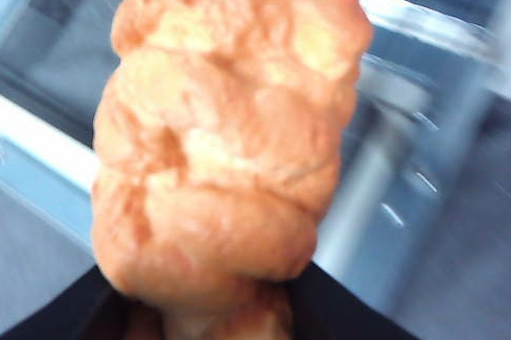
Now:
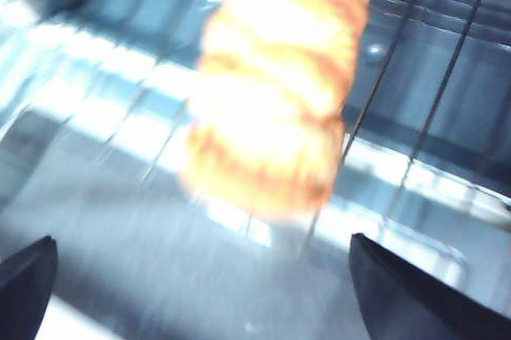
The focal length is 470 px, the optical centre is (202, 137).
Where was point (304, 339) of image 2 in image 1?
hidden
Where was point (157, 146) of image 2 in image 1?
hidden
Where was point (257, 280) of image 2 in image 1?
hidden
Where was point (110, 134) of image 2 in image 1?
out of view
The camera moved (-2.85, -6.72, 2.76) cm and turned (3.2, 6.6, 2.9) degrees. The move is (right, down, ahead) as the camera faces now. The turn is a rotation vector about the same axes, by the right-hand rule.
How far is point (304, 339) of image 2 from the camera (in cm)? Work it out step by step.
Same point in image 1: hidden, so can't triangulate
Depth ≈ 23.7 cm
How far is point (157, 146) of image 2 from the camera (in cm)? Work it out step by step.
Same point in image 1: hidden, so can't triangulate
Depth ≈ 28.3 cm
